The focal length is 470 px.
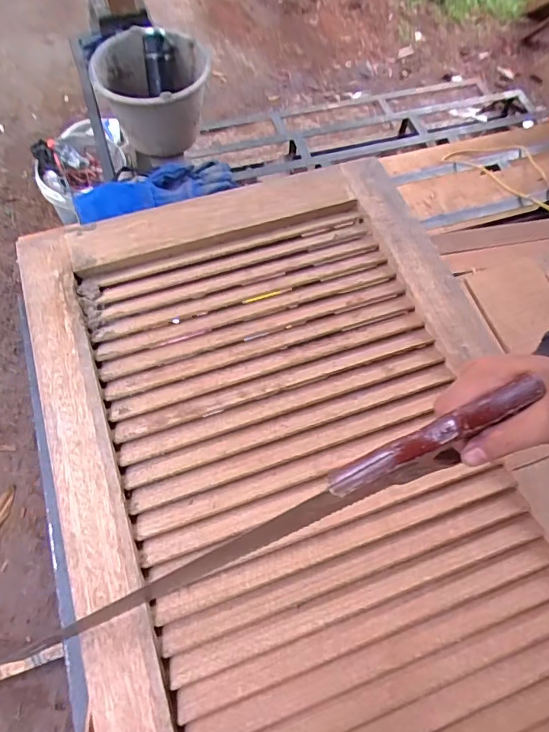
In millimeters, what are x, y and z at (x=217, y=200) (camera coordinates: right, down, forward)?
(-75, -219, 627)

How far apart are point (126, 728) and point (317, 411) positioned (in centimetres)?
32.5

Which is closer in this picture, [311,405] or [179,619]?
[179,619]

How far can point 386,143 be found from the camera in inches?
79.10

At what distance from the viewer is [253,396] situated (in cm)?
52.2

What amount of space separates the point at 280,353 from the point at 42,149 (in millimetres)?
1464

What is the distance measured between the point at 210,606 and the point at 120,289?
14.56 inches

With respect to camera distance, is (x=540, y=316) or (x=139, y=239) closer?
(x=139, y=239)

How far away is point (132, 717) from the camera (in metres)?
0.38

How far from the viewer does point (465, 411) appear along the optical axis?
1.084 feet

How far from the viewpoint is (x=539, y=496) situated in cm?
47.9

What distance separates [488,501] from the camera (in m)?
0.48

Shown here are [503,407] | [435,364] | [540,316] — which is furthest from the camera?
[540,316]

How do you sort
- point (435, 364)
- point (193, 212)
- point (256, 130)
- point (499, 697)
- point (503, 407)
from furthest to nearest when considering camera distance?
1. point (256, 130)
2. point (193, 212)
3. point (435, 364)
4. point (499, 697)
5. point (503, 407)

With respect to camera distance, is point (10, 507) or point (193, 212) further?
point (10, 507)

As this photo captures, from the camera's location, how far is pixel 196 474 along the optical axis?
1.594 feet

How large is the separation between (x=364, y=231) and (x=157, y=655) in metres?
0.53

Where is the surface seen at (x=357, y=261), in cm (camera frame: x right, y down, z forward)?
(10.7, -13.5, 61.3)

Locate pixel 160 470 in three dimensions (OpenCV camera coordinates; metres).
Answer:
(-0.116, 0.107, 0.482)

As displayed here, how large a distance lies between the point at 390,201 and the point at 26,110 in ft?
6.84

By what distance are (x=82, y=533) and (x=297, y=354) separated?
286 millimetres

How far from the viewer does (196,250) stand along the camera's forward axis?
1.978 ft

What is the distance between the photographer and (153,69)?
119.9cm
